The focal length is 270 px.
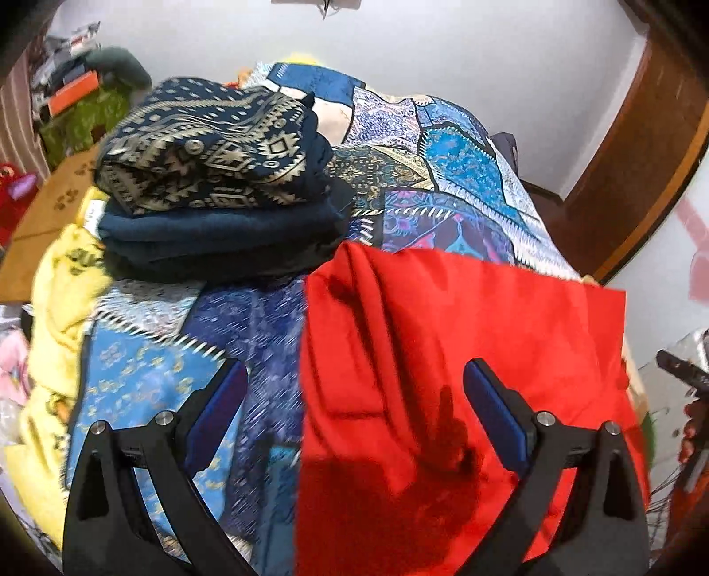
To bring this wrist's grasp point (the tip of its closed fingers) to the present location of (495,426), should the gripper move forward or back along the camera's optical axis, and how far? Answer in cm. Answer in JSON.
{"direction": "back", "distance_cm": 5.4}

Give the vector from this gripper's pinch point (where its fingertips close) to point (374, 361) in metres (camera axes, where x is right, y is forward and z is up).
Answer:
(0.013, 0.048, -0.016)

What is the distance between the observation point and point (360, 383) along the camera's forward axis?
17.1 centimetres

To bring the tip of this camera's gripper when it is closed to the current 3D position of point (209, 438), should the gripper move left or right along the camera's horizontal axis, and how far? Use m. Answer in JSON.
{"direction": "left", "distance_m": 0.046}

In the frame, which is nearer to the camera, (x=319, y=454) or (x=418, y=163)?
(x=319, y=454)

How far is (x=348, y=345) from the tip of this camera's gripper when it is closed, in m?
0.056

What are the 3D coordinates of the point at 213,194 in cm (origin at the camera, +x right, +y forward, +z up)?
(-11.5, 18.8, 7.4)

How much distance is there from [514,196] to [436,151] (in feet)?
0.749

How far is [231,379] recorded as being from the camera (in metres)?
0.088

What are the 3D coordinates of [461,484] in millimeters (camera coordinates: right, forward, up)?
(65, 126, -122)

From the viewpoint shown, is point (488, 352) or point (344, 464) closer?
point (344, 464)

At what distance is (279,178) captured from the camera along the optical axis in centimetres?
19.2

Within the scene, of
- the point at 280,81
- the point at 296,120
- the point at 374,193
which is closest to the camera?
the point at 296,120

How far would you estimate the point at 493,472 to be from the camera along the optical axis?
12.4 centimetres

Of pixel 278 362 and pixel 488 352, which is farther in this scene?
pixel 278 362

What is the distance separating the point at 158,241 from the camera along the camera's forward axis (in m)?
0.190

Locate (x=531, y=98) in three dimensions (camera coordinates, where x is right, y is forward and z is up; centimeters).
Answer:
(110.5, 112.8, 118.5)

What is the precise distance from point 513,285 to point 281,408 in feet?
0.814

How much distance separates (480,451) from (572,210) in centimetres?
240.6

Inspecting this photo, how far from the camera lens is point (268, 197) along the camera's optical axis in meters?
0.210

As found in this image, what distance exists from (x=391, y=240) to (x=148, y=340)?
0.278 metres

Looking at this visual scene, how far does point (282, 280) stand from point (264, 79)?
45.8 cm

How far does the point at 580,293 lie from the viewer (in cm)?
25.8

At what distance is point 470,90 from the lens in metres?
1.145

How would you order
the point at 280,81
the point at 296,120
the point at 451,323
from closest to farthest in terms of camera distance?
the point at 451,323 → the point at 296,120 → the point at 280,81

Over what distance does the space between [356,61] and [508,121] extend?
100.8cm

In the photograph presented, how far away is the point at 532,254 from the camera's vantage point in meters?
0.381
